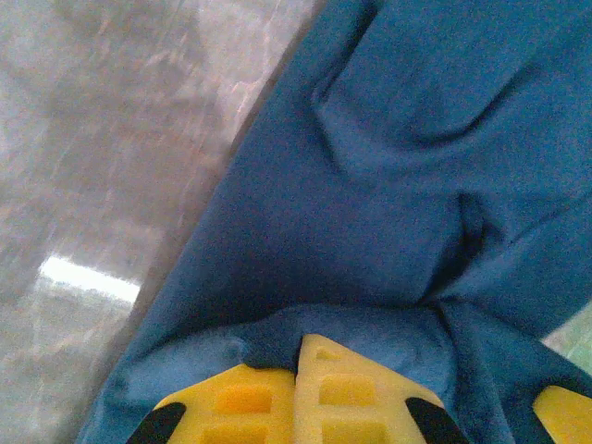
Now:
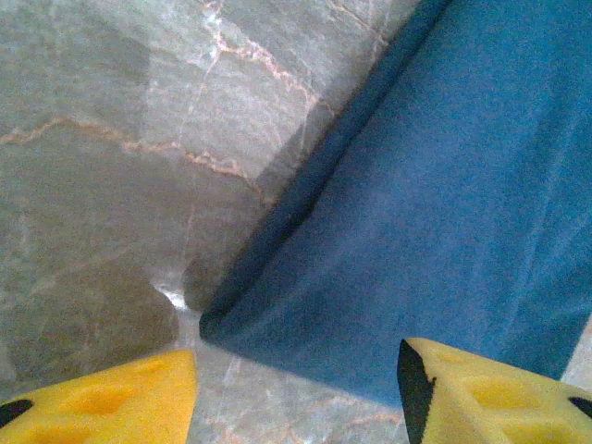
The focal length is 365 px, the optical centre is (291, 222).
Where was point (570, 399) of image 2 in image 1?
on the gripper
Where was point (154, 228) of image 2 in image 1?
out of view
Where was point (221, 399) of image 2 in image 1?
out of view
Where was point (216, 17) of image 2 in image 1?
out of view
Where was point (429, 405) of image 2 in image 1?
on the gripper
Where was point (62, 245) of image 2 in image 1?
out of view
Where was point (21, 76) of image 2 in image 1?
out of view
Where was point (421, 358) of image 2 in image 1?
on the gripper
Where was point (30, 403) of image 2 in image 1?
on the gripper
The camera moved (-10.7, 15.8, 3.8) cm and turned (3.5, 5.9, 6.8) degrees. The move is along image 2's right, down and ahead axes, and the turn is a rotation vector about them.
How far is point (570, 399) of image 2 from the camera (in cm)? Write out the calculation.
In image 1: it moves with the camera, so can't triangulate
Estimated depth ≈ 6.2 cm
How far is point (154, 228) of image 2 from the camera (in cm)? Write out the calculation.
In image 1: out of view, so can't triangulate
Estimated depth ≈ 8.7 cm
